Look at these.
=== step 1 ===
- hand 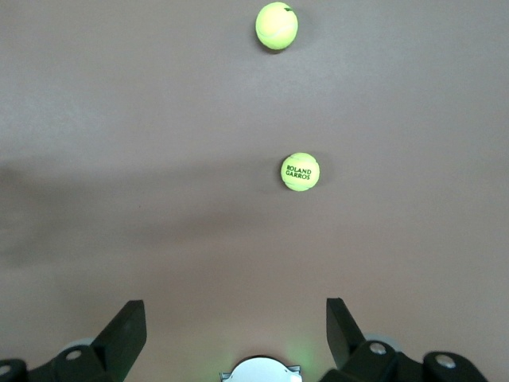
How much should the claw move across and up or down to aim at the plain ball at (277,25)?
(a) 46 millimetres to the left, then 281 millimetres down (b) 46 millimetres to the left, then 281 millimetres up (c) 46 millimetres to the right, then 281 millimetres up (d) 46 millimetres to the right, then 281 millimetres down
c

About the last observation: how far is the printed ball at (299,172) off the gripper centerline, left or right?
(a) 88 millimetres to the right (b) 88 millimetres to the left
a

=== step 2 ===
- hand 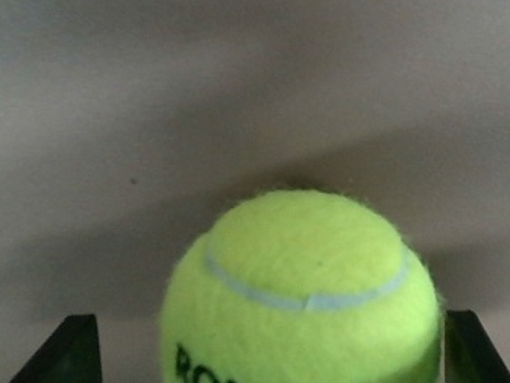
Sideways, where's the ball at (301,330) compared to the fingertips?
8 millimetres to the right

